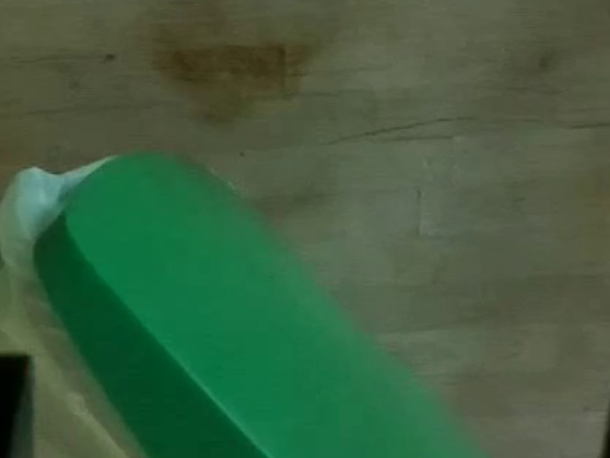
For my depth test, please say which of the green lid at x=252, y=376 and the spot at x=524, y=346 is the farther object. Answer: I think the spot at x=524, y=346.
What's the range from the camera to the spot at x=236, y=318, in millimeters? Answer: Looks like 354 millimeters.
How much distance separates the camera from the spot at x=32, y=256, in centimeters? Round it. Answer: 32 centimeters, roughly.
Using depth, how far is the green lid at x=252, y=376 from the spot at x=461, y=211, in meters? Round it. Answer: That's roughly 0.21 meters.
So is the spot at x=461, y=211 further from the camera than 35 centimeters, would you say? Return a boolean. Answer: true
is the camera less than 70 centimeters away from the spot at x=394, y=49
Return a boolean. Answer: true
